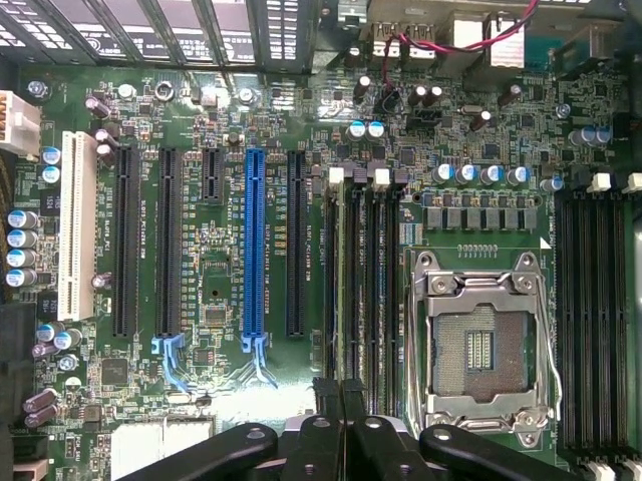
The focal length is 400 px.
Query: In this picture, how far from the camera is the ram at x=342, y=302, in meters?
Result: 0.201m from the camera.
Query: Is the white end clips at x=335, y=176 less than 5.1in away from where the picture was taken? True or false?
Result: false
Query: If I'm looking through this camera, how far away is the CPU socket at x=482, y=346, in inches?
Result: Maybe 8.1in.
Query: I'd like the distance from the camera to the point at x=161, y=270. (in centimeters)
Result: Around 19.5cm.
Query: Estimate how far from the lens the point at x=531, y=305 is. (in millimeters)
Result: Approximately 206mm.
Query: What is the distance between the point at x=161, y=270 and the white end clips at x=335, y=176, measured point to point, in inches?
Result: About 3.8in.
